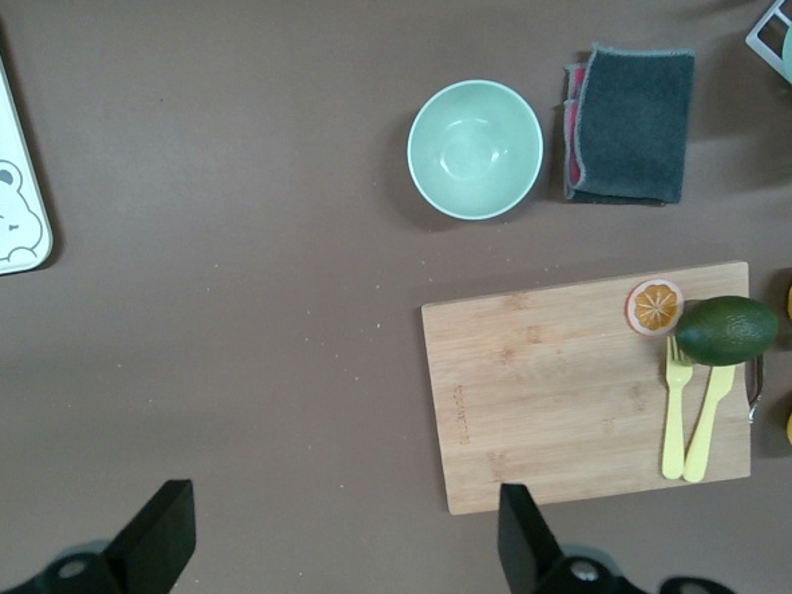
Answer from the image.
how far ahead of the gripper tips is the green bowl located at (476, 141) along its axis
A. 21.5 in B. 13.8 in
B
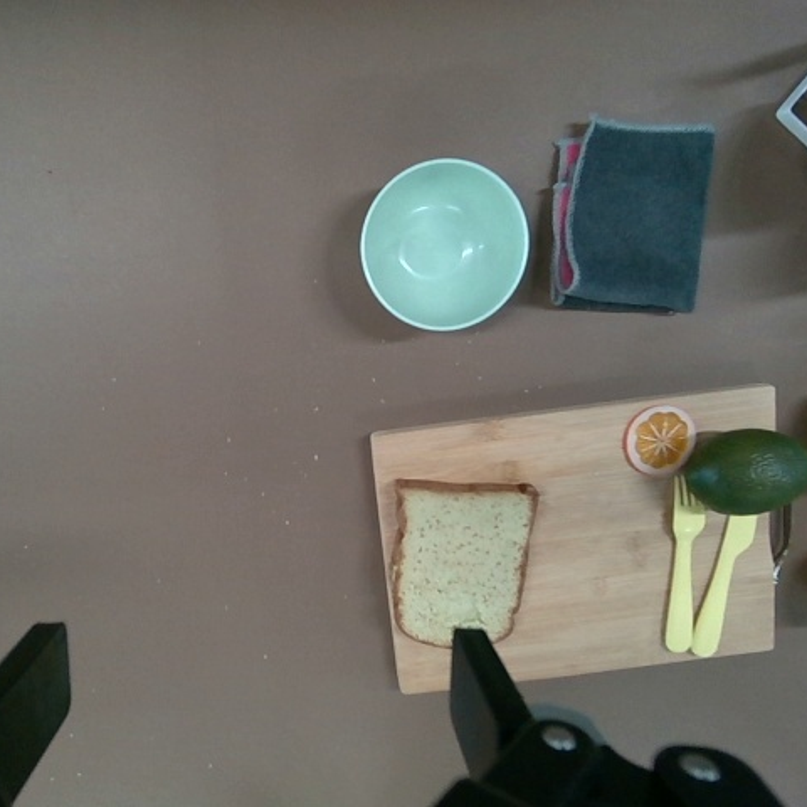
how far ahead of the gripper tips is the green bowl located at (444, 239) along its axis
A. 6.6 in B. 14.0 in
B
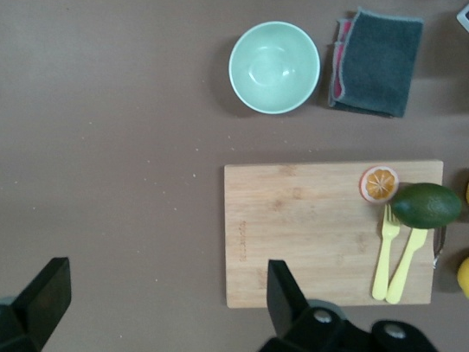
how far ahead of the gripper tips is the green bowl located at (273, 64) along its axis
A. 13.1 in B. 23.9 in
A
